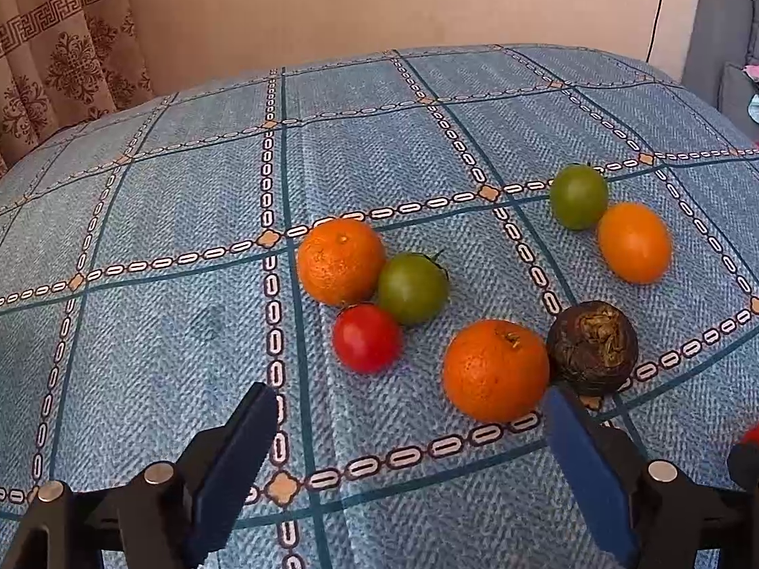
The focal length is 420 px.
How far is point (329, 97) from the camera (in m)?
0.328
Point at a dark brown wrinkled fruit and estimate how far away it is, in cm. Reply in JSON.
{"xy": [591, 348], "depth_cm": 14.7}
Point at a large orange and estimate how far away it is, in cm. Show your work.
Pixel: (493, 369)
Edges: (484, 421), (509, 321)
Span in pixels = sqrt((509 - 484)^2 + (421 - 321)^2) = 103 px
Physical span ≈ 3.6 cm
Depth = focal length * physical span / span in pixels = 420 * 3.6 / 103 = 14.7 cm
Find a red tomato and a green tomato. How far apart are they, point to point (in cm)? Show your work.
Red tomato: pixel (367, 337), depth ≈ 15.5 cm
Green tomato: pixel (412, 288), depth ≈ 16.6 cm
Gap across the image ≈ 2.5 cm
Depth gap = 16.6 - 15.5 = 1.1 cm
Distance = sqrt(gap across the image^2 + depth gap^2) = sqrt(2.5^2 + 1.1^2) = 2.7 cm
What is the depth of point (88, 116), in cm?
53.1
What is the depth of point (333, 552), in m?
0.118
